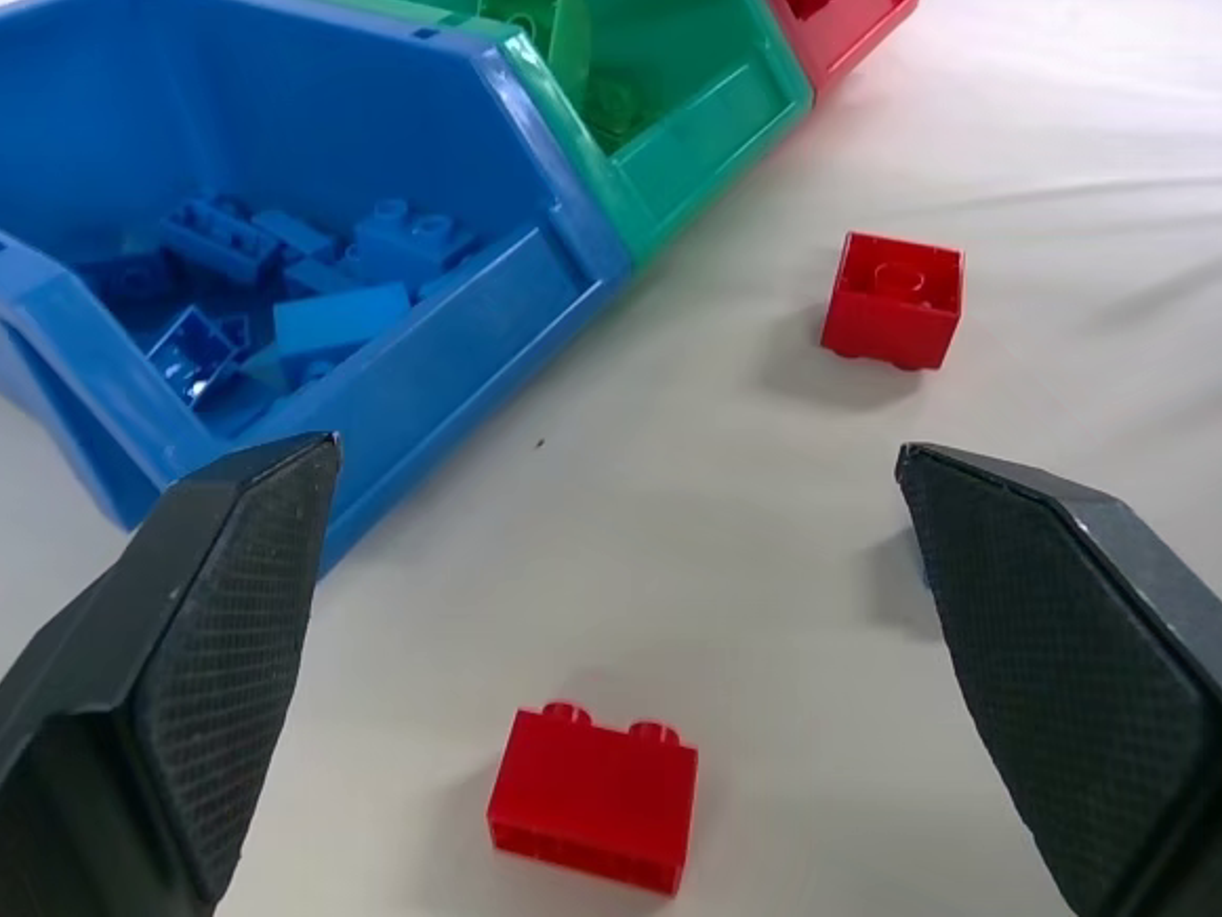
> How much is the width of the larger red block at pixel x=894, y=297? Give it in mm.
~33mm
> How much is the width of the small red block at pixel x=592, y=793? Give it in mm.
~33mm
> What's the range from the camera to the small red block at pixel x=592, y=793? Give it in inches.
~5.3in
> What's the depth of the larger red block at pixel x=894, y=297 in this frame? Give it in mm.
~226mm
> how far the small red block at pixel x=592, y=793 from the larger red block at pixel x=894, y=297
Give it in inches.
~6.2in
